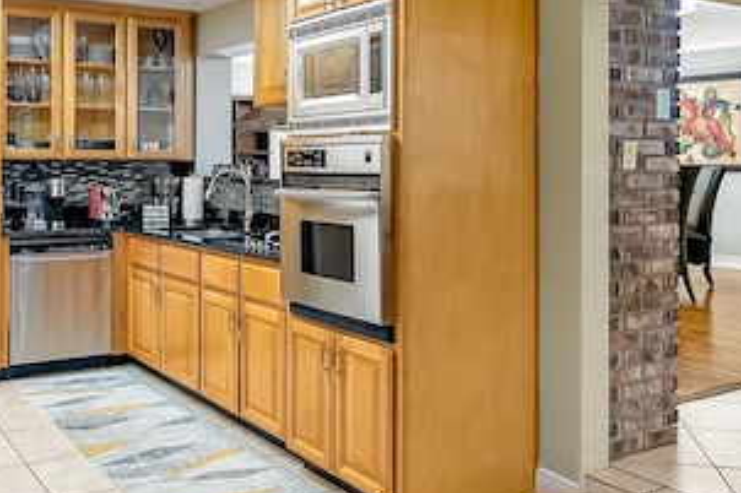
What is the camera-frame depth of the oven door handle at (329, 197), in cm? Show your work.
Edge pixels: (280, 197), (380, 195)
Real size parallel to the image plane: about 37.8 cm
Apparent size = sqrt((380 - 280)^2 + (197 - 195)^2) = 100 px
Focal length: about 840 px
Distance = focal length * real size / apparent size = 840 * 37.8 / 100 = 317.5 cm
